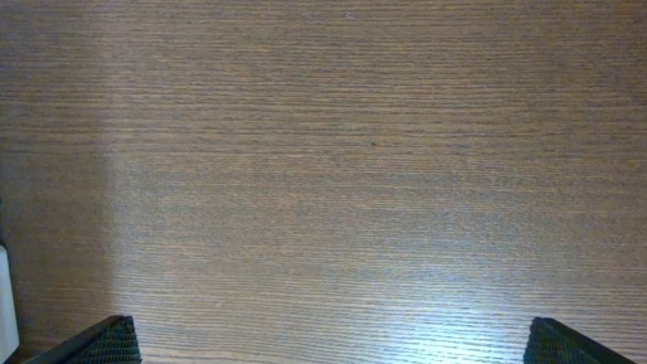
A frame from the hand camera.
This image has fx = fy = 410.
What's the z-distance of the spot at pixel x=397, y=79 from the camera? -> Approx. 26.3 cm
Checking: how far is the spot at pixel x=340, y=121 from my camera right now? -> Approx. 26.9 cm
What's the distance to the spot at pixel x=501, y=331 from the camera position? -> Approx. 27.7 cm
